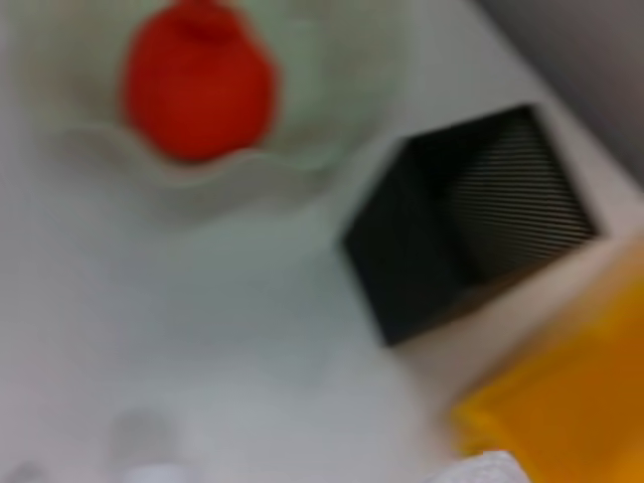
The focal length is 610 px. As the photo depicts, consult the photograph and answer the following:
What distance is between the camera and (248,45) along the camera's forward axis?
323mm

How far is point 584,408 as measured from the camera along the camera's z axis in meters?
0.35

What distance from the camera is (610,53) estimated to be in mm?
422

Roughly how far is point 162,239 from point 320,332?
101 millimetres

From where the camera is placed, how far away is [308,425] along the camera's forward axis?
1.036ft

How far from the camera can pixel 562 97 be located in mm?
465

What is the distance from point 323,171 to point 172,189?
0.298ft

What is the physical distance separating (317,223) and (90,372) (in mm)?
146

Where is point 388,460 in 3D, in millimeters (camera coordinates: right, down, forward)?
(31, 113, 318)

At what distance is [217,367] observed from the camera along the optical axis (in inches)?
12.47

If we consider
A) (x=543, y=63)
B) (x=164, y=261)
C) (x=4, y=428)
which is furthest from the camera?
(x=543, y=63)

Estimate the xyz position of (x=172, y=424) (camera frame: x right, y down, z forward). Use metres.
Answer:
(-0.077, 0.089, 0.302)

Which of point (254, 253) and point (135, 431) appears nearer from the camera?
point (135, 431)

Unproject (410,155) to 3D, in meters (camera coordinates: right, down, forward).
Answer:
(0.035, -0.038, 0.264)

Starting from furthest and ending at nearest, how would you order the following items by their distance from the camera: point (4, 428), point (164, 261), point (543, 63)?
point (543, 63)
point (164, 261)
point (4, 428)

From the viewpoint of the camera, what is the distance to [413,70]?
0.42 meters

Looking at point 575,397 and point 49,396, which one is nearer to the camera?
point 49,396

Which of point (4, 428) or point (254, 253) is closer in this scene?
point (4, 428)

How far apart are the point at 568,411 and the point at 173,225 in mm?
246

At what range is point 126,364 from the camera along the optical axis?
30.7 centimetres

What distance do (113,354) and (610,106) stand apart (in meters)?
0.37

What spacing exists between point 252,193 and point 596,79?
264 millimetres

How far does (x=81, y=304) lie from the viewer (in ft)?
1.03
